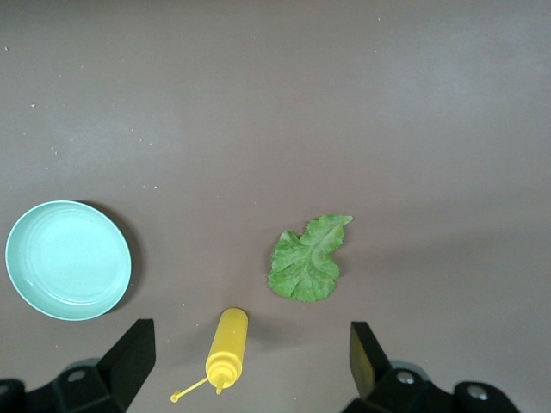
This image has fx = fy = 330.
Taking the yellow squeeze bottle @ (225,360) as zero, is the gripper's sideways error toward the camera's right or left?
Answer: right
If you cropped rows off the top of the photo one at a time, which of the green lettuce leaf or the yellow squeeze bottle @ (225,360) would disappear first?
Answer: the green lettuce leaf
